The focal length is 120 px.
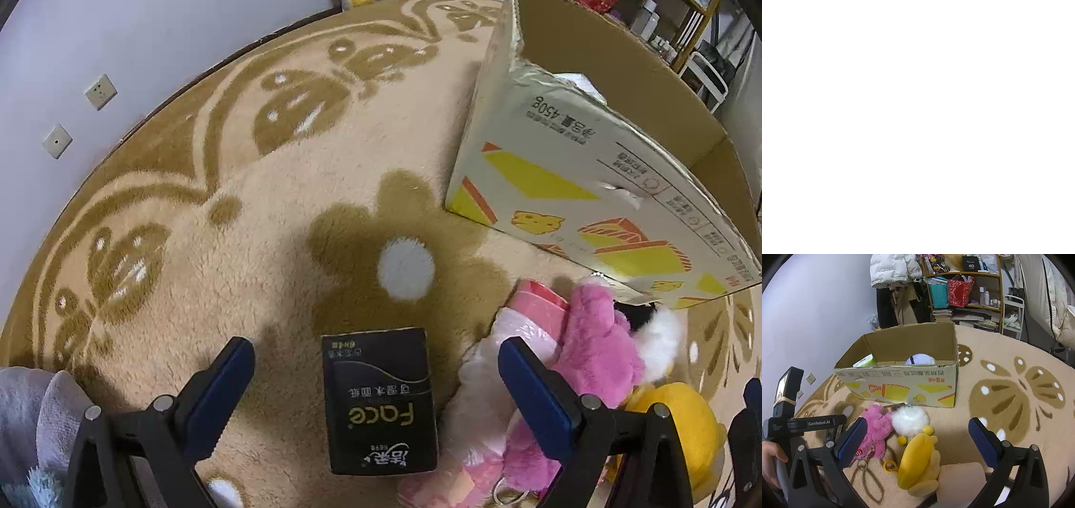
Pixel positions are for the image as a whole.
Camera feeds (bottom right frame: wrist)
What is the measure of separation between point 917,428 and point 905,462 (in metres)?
0.077

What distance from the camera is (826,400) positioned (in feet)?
1.092

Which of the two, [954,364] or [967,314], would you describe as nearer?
[954,364]

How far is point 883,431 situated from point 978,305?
114.8cm

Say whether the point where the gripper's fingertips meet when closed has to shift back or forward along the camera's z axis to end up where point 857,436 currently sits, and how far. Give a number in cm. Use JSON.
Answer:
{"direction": "back", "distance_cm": 5.0}

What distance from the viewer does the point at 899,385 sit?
20.2 centimetres

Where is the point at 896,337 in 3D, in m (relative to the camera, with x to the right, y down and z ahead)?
(-0.055, -0.116, 0.289)

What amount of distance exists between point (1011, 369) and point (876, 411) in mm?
343

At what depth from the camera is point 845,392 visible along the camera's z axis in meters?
0.315

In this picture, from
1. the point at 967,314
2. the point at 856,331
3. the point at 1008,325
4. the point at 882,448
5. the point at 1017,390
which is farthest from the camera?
the point at 856,331

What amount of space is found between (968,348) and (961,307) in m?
0.771

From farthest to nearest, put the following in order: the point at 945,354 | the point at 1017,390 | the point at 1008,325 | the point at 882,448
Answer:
the point at 1008,325
the point at 945,354
the point at 1017,390
the point at 882,448

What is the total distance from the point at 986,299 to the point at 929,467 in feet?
4.091

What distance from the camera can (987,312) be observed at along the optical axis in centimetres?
83.2

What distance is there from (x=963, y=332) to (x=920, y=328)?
27.5 centimetres

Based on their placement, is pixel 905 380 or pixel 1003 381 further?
pixel 1003 381

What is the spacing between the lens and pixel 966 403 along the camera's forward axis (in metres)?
0.225

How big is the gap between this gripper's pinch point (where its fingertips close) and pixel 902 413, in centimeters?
7.1

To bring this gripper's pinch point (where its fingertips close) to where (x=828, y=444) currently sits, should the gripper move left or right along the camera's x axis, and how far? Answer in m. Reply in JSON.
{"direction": "left", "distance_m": 0.063}

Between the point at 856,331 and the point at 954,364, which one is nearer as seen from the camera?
the point at 954,364

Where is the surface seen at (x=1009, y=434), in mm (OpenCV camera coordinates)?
(167, 92, 158)

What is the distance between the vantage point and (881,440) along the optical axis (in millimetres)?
187

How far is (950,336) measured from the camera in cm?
25.4

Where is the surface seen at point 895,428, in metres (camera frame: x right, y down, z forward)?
(-0.037, 0.075, 0.190)

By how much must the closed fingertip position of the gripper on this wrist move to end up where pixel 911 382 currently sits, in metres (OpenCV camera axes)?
(-0.011, -0.038, 0.057)

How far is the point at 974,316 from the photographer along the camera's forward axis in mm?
926

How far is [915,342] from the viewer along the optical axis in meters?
0.289
